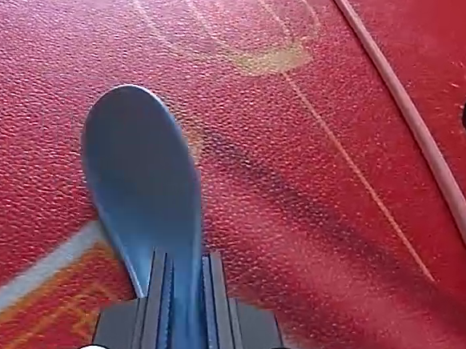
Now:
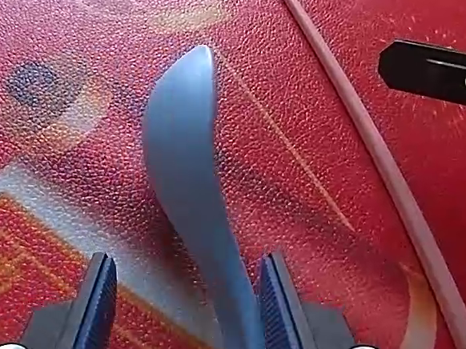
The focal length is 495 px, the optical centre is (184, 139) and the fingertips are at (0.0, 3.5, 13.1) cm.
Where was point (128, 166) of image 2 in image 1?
[223, 217]
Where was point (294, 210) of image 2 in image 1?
[380, 261]
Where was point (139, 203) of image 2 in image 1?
[236, 255]
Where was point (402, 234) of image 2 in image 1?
out of view
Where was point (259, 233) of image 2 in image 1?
[349, 285]
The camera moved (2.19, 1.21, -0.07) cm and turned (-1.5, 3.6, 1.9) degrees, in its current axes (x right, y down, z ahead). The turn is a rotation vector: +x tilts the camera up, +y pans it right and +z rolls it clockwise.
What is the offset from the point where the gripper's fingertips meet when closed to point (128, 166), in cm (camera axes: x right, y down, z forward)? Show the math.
In image 1: (223, 217)
Lens distortion: small
Without the rotation = (223, 217) rotated by (1.5, -3.6, -1.9) degrees = (194, 203)
Parallax in x = 194 - 128 = 66 px
Pixels from centre = 194 - 184 = 10 px
Depth = (focal length * move right - pixels from centre * move ahead) / parallax = (495 * 2.19 - 10 * (-0.07)) / 66 = (1084.05 - (-0.7)) / 66 = 1084.75 / 66 = 16.4 cm
Right of the camera = (x - centre x) * depth / focal length = (128 - 184) * 16.4 / 495 = -1.9 cm
Down from the camera = (y - centre y) * depth / focal length = (166 - 139) * 16.4 / 495 = 0.9 cm
Offset = (right, down, depth) - fingertips = (-1.9, 0.9, 16.4) - (0.0, 3.5, 13.1) = (-1.9, -2.6, 3.3) cm
Would closing now pinch that exact spot? no
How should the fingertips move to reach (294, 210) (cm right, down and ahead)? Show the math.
In image 1: (380, 261)
Lens distortion: too large to triangulate
Estimated depth ~ 16.3 cm
Right of the camera = (x - centre x) * depth / focal length = (294 - 184) * 16.3 / 495 = 3.6 cm
Down from the camera = (y - centre y) * depth / focal length = (210 - 139) * 16.3 / 495 = 2.3 cm
Offset = (right, down, depth) - fingertips = (3.6, 2.3, 16.3) - (0.0, 3.5, 13.1) = (3.6, -1.2, 3.2) cm
Would closing now pinch that exact spot? no
